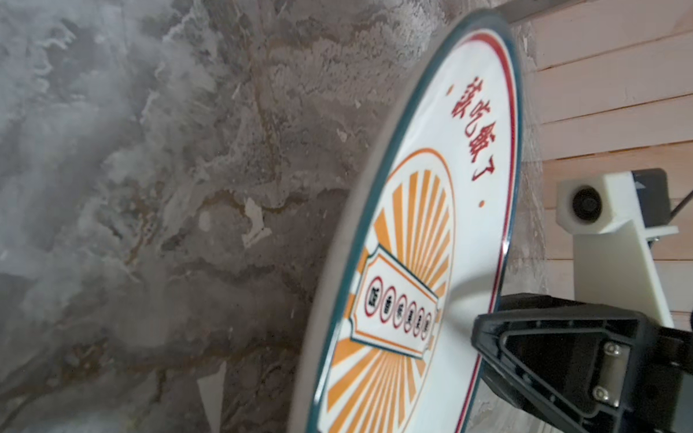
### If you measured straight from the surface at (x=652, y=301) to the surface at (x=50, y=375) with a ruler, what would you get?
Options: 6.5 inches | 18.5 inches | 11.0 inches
11.0 inches

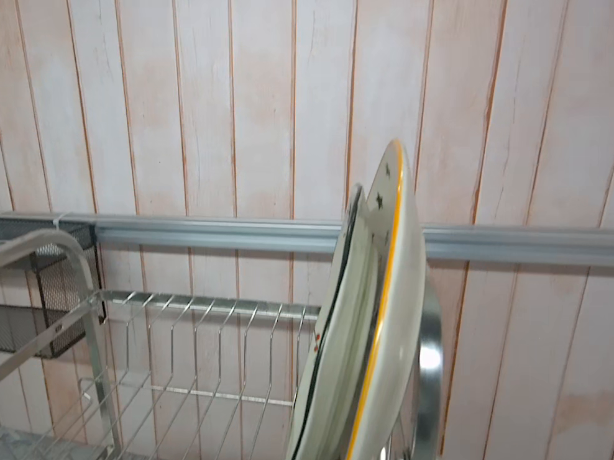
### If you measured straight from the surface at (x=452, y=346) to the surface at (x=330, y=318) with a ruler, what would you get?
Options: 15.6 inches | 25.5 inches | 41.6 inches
15.6 inches

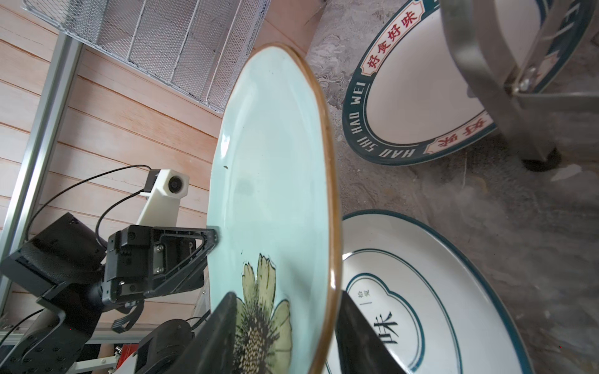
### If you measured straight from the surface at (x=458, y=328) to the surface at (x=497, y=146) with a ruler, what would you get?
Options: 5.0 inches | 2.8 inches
5.0 inches

